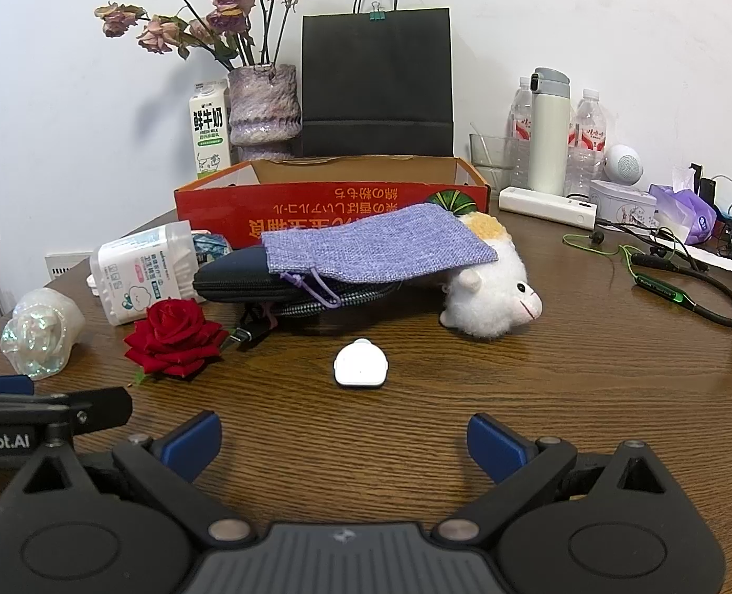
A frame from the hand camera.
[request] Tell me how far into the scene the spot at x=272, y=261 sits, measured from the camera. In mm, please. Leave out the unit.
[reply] 205
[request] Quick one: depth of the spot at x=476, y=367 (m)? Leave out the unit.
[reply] 0.218
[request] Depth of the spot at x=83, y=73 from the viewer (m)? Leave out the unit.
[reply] 0.699
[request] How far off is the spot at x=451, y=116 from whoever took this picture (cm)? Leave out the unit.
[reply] 56.3
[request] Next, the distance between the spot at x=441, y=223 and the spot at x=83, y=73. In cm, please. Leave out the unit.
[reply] 105.5
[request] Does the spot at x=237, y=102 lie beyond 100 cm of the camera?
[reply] no
